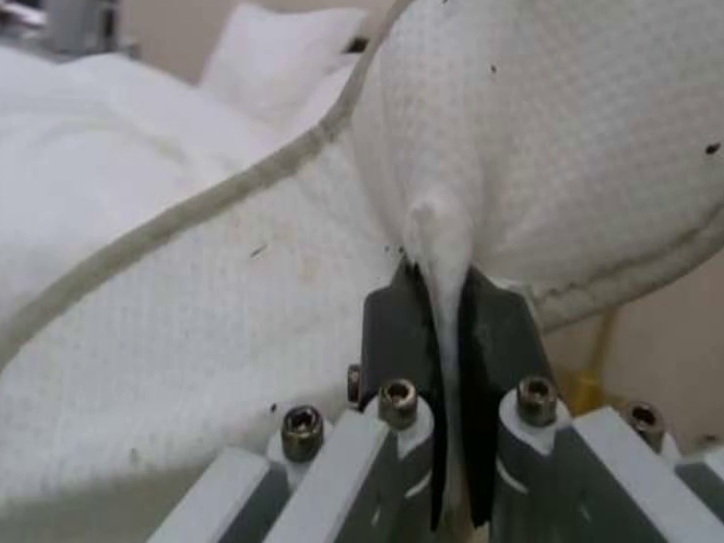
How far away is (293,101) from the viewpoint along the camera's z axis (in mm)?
1310

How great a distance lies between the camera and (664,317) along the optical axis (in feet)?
2.64

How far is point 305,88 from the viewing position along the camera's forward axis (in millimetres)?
1320

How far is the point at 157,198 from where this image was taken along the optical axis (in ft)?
2.10

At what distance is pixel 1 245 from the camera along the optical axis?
1.472 ft

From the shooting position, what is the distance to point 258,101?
131.5 centimetres

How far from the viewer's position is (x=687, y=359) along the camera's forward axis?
0.77m

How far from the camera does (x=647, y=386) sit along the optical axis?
82.3 cm

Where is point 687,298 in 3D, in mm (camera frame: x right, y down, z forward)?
(558, 34, 778)

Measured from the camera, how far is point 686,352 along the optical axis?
776 millimetres
